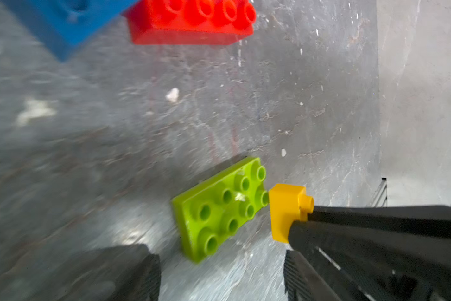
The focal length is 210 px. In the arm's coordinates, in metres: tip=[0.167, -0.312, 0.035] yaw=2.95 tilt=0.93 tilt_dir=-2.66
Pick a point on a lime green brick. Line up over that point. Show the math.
Lime green brick: at (212, 209)
Going straight down, the gripper lands at: (204, 258)
Offset right in the image ≈ 0.005 m
Offset up in the image ≈ 0.021 m
Image right, in the arm's axes = (cos(yaw), sin(yaw)) = (cos(2.95), sin(2.95)) = (-0.982, 0.190)
Image up, in the arm's axes = (-sin(yaw), cos(yaw)) = (-0.190, -0.982)
Move = offset right · image right + offset up · image up = 0.005 · (-0.982, 0.190) + 0.021 · (-0.190, -0.982) = (-0.009, -0.020) m
Target = tip + move = (0.167, -0.312) + (-0.009, -0.020) = (0.158, -0.332) m
Distance to move = √((-0.009)² + (-0.020)²) = 0.022 m
Already lined up (within 0.02 m)? 0.022 ≥ 0.02, so no
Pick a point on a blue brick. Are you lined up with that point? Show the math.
Blue brick: at (64, 1)
Going straight down, the gripper lands at: (204, 258)
Offset right in the image ≈ -0.059 m
Offset up in the image ≈ 0.085 m
Image right, in the arm's axes = (cos(yaw), sin(yaw)) = (cos(2.95), sin(2.95)) = (-0.982, 0.190)
Image up, in the arm's axes = (-sin(yaw), cos(yaw)) = (-0.190, -0.982)
Move = offset right · image right + offset up · image up = -0.059 · (-0.982, 0.190) + 0.085 · (-0.190, -0.982) = (0.042, -0.095) m
Target = tip + move = (0.167, -0.312) + (0.042, -0.095) = (0.209, -0.407) m
Distance to move = √(0.042² + (-0.095)²) = 0.104 m
Lined up (within 0.02 m)? 0.104 ≥ 0.02, so no
